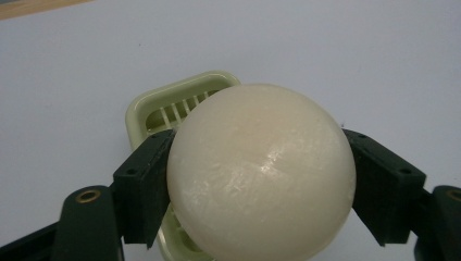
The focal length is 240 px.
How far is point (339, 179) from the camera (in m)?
0.073
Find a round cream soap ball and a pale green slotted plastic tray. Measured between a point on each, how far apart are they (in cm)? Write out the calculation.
Round cream soap ball: at (261, 171), depth ≈ 6.9 cm
Pale green slotted plastic tray: at (159, 109), depth ≈ 17.3 cm
Gap in the image plane ≈ 6.7 cm
Depth gap = 17.3 - 6.9 = 10.4 cm
Straight-line distance = √(gap in the image plane² + depth gap²) = √(6.7² + 10.4²) = 12.4 cm
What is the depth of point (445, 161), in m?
0.176
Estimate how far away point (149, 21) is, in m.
0.248
